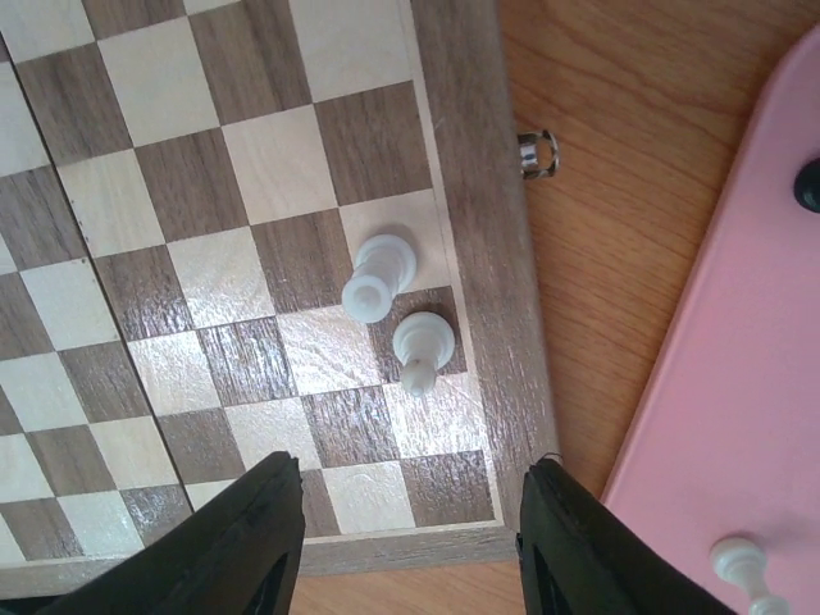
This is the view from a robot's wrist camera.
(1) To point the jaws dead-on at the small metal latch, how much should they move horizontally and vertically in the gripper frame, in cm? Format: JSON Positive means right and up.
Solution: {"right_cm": 3.4, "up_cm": 5.1}
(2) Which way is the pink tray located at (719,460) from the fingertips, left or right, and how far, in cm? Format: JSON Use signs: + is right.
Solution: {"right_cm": 11.7}
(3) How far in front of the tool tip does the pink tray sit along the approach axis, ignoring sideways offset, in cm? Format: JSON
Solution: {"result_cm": 7.8}
